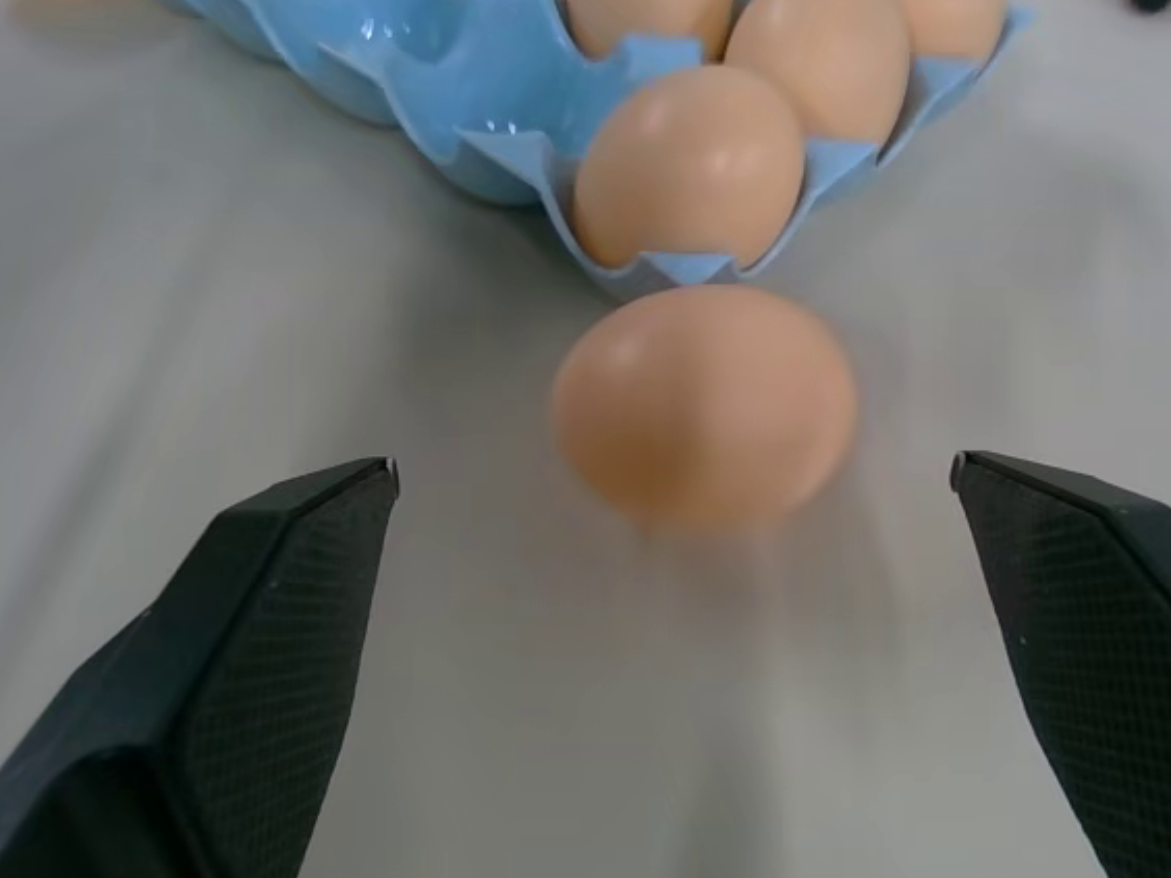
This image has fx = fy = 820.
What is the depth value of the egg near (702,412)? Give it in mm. 133mm
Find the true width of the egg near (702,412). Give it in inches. 2.2in
